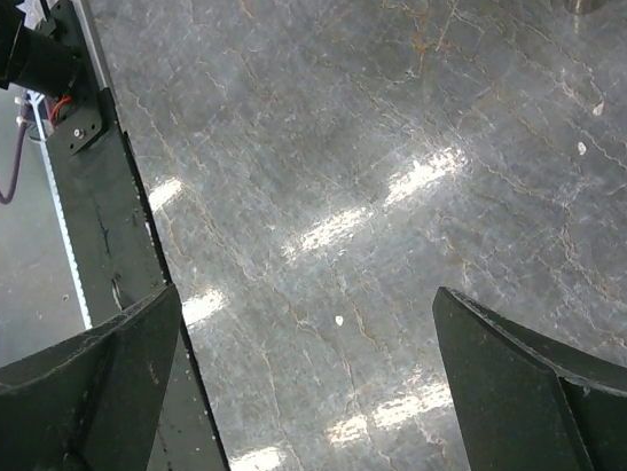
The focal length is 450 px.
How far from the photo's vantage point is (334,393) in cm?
34.6

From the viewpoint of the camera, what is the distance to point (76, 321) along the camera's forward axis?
0.491 meters

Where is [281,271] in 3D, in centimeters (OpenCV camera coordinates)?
(-2.7, 3.0, 37.7)

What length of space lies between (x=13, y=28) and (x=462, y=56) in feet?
1.385

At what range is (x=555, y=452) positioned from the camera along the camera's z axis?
0.077 meters

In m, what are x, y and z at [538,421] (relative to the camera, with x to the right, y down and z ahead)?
(0.042, 0.035, 0.083)

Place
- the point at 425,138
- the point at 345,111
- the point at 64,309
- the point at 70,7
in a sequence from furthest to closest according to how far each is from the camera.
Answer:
the point at 70,7, the point at 64,309, the point at 345,111, the point at 425,138

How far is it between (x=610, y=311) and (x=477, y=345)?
207mm

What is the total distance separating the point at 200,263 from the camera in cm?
42.0

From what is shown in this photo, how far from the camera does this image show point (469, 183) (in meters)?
0.311

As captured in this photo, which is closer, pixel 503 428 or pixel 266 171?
pixel 503 428

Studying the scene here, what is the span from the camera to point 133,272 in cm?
45.6

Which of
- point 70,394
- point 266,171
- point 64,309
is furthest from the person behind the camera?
point 64,309

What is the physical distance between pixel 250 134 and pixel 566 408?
1.197 ft

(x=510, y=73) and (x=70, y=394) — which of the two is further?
(x=510, y=73)

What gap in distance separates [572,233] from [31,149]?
598mm

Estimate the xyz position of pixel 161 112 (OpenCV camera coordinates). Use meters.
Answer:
(-0.157, -0.126, 0.460)

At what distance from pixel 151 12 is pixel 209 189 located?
0.719 ft

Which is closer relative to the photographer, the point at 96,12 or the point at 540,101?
the point at 540,101

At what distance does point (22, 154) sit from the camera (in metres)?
0.569

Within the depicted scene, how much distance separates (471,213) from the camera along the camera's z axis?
0.309 m

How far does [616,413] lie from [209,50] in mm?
450

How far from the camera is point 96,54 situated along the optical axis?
0.516 m
